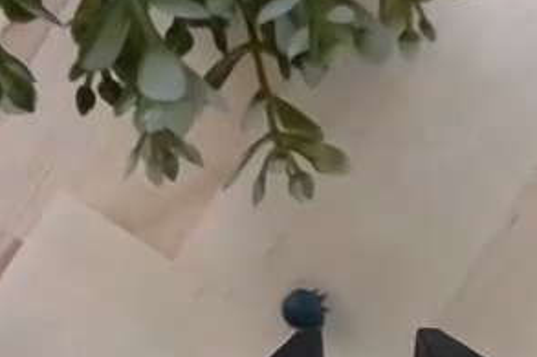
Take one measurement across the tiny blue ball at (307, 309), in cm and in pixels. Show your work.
Physical span ≈ 1.6 cm
Edge pixels: (281, 309), (327, 309)
Span in pixels = 327 - 281 = 46 px
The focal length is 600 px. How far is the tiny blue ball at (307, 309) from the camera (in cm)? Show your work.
Depth = focal length · physical span / span in pixels = 600 · 1.6 / 46 = 20.9 cm
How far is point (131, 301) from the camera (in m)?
0.204
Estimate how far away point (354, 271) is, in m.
0.210
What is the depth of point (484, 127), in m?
0.210
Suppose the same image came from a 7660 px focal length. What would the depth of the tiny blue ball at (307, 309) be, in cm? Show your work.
Depth = focal length · physical span / span in pixels = 7660 · 1.6 / 46 = 266.4 cm
